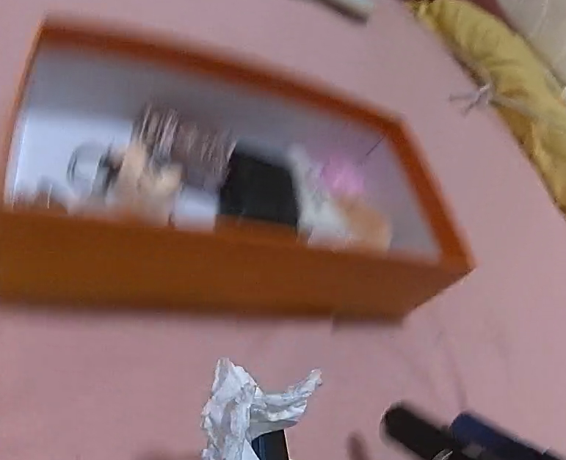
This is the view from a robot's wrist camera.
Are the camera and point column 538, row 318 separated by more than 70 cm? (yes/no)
no
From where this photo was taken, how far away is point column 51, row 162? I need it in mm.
217 mm
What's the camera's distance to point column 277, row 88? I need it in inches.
10.6 in
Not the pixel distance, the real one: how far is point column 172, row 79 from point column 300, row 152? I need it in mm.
110 mm
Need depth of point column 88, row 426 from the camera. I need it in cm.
15.1 cm
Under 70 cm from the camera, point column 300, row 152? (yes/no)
yes
